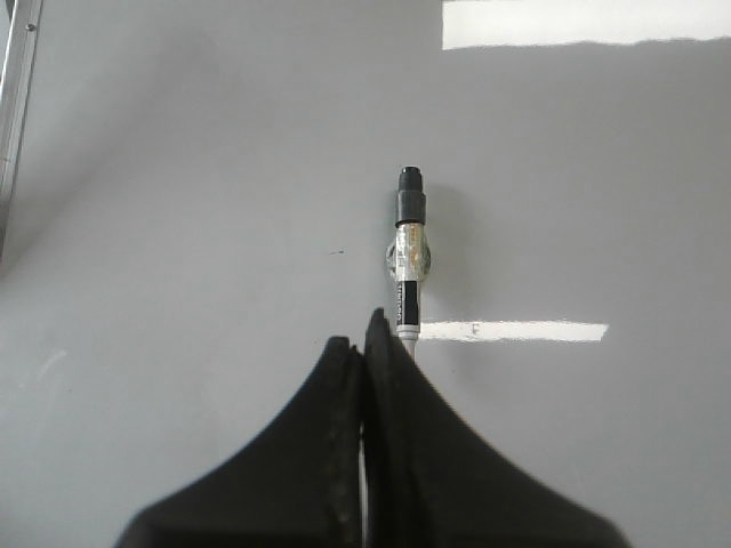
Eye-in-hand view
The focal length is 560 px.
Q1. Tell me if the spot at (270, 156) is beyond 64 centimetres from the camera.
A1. No.

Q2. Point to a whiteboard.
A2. (207, 207)

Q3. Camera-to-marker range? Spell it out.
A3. Thirty-six centimetres.

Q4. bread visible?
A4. No.

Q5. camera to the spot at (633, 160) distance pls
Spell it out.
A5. Forty centimetres.

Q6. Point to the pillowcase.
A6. Not in view.

